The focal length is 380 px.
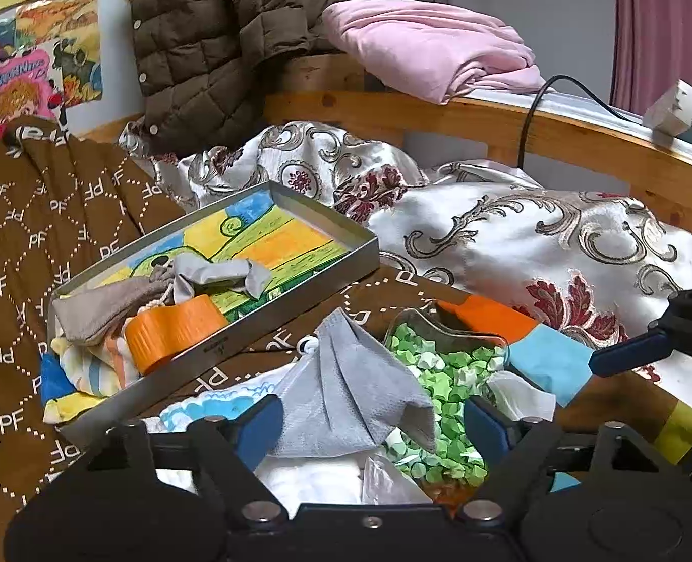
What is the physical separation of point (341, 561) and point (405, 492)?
118 millimetres

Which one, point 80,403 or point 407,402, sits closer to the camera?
point 407,402

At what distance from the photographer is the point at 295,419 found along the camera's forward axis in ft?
0.56

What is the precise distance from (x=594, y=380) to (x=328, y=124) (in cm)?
56.0

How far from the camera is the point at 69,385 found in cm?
29.1

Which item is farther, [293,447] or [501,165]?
[501,165]

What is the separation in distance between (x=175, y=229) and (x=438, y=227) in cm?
35.3

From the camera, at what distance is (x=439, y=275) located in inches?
14.78

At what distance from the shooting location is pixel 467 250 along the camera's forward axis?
0.35 m

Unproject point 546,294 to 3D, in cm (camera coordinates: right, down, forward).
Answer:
(18.0, 0.9, 30.6)

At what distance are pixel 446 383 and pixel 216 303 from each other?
24.7 cm

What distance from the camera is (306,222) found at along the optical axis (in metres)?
0.48

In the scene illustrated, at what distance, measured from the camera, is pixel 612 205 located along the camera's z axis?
0.949 feet

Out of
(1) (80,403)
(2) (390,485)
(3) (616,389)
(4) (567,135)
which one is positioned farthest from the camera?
(4) (567,135)

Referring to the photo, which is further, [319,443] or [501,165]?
[501,165]

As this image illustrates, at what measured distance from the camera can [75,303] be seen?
0.31 meters

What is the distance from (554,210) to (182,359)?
0.36 m

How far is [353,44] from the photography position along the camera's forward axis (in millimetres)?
491

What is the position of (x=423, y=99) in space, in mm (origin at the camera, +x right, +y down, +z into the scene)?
(103, -255, 476)

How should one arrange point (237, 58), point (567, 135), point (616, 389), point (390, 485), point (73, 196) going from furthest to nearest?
point (237, 58)
point (73, 196)
point (567, 135)
point (616, 389)
point (390, 485)

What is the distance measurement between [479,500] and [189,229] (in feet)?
1.70

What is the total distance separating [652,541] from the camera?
0.03 m

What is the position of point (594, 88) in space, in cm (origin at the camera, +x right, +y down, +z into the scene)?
(173.0, -143.9, 202.0)
